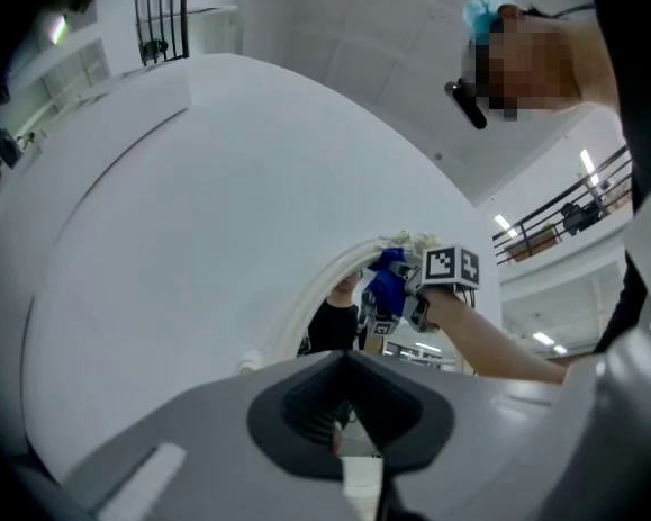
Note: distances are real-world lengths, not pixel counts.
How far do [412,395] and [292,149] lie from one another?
2.090 ft

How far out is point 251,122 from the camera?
540mm

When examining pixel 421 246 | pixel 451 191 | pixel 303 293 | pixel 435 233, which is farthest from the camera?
pixel 451 191

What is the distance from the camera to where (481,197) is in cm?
300.6

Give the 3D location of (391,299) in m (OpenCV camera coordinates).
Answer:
(0.153, 0.091, 0.366)

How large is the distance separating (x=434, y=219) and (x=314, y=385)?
0.657 meters

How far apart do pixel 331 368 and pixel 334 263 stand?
0.264 meters

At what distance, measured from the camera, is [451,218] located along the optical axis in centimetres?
59.2

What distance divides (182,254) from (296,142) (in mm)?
494

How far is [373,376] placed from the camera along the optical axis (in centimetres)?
7.7

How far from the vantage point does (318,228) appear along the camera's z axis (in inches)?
15.54

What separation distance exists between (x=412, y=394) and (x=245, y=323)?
1.004 feet

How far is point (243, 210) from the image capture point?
375mm

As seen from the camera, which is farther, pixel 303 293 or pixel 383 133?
pixel 383 133

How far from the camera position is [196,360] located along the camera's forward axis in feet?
0.794

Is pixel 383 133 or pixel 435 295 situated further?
pixel 383 133

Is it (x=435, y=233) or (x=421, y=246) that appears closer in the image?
(x=421, y=246)

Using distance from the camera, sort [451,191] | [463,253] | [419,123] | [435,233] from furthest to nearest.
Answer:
[419,123]
[451,191]
[435,233]
[463,253]

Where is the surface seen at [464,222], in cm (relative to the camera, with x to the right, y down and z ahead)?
(63.1, -18.2, 62.3)

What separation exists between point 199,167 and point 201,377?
53.5cm

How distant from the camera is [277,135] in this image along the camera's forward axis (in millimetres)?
525

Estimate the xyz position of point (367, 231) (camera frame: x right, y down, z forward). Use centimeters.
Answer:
(10.7, -7.6, 42.5)

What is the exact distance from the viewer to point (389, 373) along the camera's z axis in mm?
73
